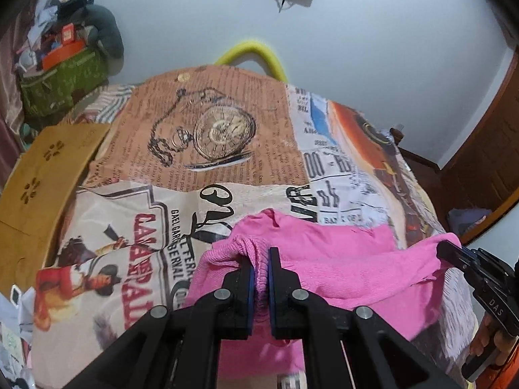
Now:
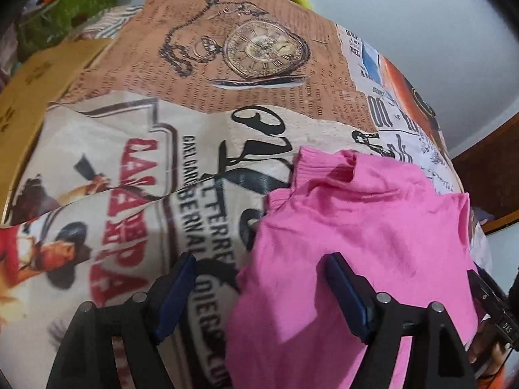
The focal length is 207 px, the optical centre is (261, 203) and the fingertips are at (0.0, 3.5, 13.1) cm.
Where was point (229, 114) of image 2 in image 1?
[198, 192]
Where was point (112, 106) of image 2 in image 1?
[122, 191]
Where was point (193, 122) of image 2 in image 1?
[177, 200]
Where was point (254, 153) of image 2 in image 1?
[212, 219]
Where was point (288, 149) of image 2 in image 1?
[231, 214]
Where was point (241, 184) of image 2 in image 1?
[200, 239]
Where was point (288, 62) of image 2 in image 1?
[239, 141]
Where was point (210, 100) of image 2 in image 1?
[187, 182]
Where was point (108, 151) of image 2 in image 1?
[125, 222]
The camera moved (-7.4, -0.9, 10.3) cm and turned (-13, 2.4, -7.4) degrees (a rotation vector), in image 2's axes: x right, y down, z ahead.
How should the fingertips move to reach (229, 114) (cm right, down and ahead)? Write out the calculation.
Same point in image 1: (198, 192)
Lens distortion: small
Corrected for the turn = (198, 192) rotated by (13, -2.4, 7.4) degrees = (191, 134)
Parallax in x = 191 - 229 = -38 px
Pixels from centre = 191 - 261 = -70 px
Depth = (focal length * move right - pixels from centre * move ahead) / parallax = (207 * (-7.4) - (-70) * 10.3) / (-38) = (-1531.8 - (-721)) / (-38) = -810.8 / (-38) = 21.3 cm
Right of the camera ≈ -3.6 cm
Down from the camera ≈ -10.0 cm
Offset = (right, down, depth) - fingertips = (-3.6, -10.0, 21.3) - (0.0, 3.5, 13.1) = (-3.6, -13.5, 8.2) cm
Is that point where the fingertips would close? no
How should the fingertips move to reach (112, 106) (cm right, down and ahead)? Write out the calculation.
Same point in image 1: (122, 191)
Lens distortion: too large to triangulate
Depth by eye ≈ 16.5 cm
Right of the camera ≈ -16.4 cm
Down from the camera ≈ -10.7 cm
Offset = (right, down, depth) - fingertips = (-16.4, -10.7, 16.5) - (0.0, 3.5, 13.1) = (-16.4, -14.2, 3.4) cm
Is that point where the fingertips would close? no
